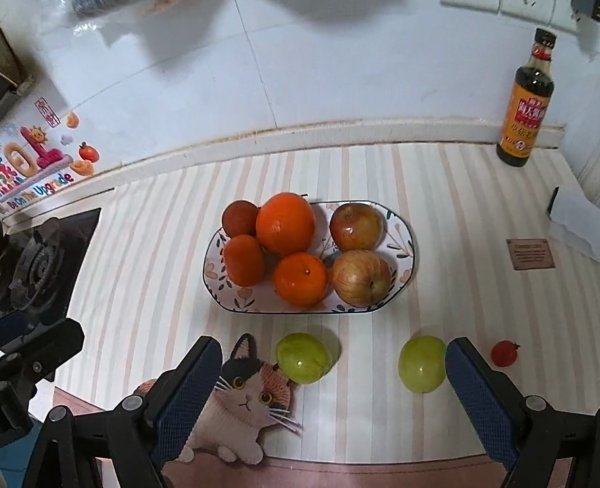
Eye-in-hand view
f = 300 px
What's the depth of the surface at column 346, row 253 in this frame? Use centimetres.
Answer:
32.9 centimetres
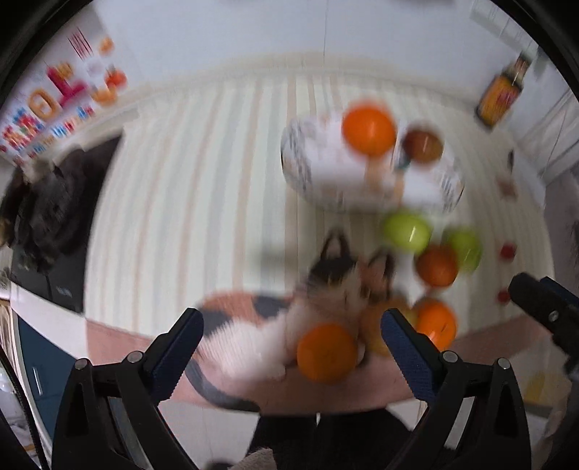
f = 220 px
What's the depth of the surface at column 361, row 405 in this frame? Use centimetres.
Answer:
21.3 centimetres
